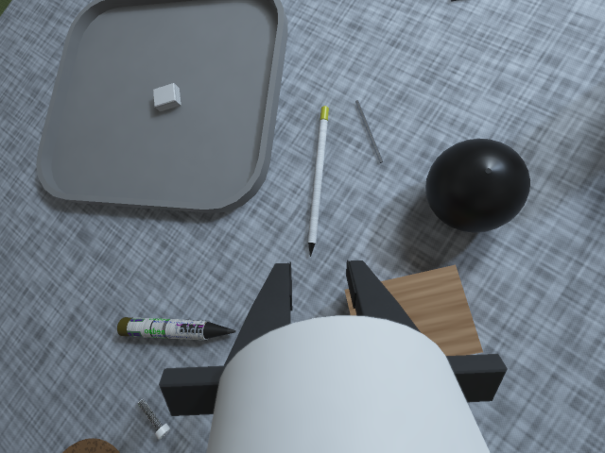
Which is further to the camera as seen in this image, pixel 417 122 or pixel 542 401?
pixel 417 122

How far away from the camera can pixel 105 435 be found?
31.2 cm

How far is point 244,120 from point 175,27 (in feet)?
0.475

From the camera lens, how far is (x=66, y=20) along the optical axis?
1.375 ft

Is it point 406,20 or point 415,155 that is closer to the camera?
point 415,155

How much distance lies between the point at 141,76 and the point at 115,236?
174 mm

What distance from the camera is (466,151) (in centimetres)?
22.8

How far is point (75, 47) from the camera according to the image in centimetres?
39.8

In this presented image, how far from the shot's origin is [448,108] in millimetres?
297

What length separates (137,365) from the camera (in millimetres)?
318

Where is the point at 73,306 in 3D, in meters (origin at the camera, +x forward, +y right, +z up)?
(0.345, -0.228, -0.080)

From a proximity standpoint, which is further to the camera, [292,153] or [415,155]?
[292,153]

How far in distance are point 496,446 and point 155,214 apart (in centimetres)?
34.3

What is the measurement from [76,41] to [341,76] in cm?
31.5

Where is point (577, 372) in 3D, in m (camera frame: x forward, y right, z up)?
(0.243, 0.193, -0.103)

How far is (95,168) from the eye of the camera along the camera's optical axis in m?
0.365

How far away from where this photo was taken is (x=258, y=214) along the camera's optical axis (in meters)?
0.318
